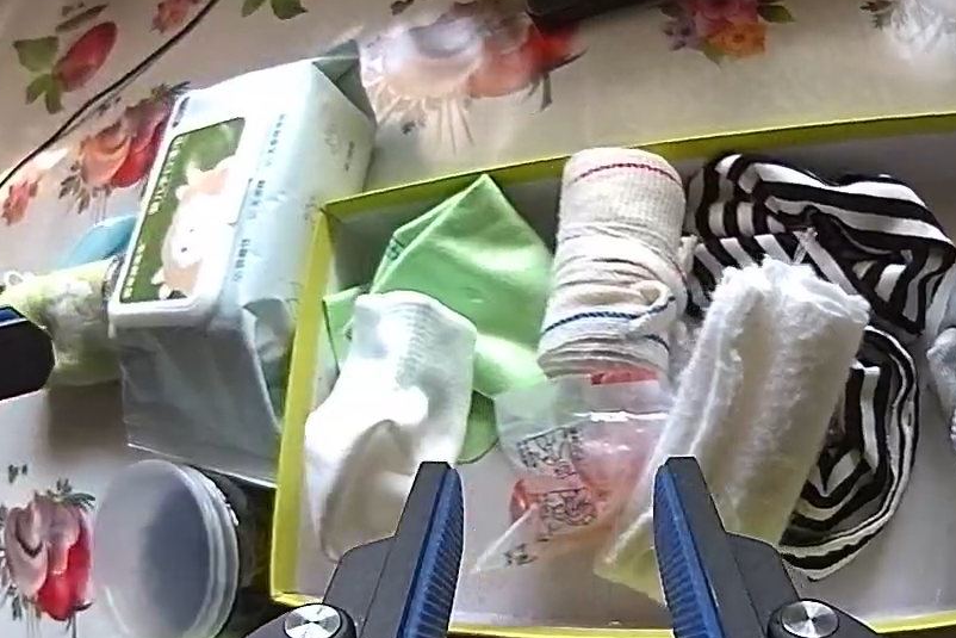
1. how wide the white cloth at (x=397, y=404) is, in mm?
44
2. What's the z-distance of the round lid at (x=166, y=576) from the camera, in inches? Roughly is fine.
8
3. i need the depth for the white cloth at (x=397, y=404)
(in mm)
210
